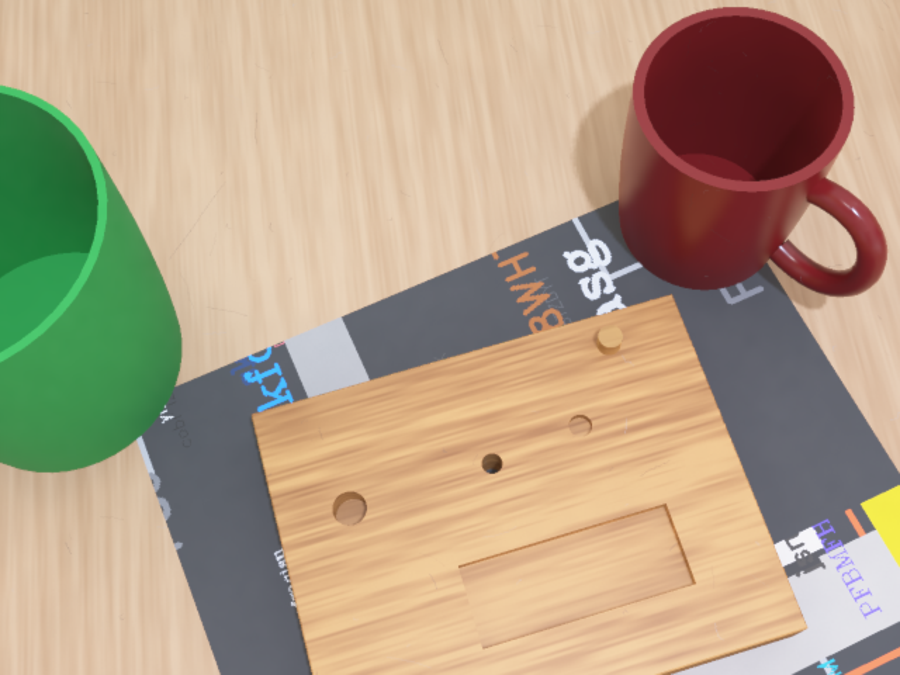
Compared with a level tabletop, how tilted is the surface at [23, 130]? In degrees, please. 90
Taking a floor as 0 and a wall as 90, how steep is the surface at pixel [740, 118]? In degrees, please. 86
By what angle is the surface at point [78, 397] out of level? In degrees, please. 88
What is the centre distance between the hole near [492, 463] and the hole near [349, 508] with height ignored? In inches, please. 2
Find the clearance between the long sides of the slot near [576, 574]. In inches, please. 1
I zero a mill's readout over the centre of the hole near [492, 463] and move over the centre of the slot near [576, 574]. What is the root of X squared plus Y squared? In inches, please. 2
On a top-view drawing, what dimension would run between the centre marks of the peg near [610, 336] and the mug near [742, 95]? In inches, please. 3
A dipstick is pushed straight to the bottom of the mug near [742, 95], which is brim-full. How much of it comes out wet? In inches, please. 3
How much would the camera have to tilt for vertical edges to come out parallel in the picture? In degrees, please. 68
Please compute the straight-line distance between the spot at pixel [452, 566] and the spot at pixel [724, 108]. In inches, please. 8
